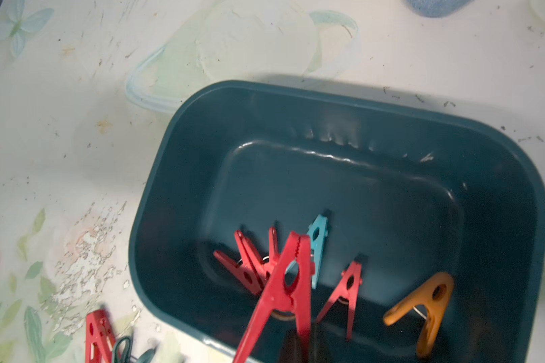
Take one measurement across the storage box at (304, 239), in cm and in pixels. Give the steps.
Physical span ≈ 24.8 cm
Endpoints: (138, 208), (539, 284)
Span in pixels = √((539 - 138)² + (284 - 208)²) = 408 px
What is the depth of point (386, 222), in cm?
19.2
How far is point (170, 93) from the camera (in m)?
0.267
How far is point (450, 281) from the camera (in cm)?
16.8
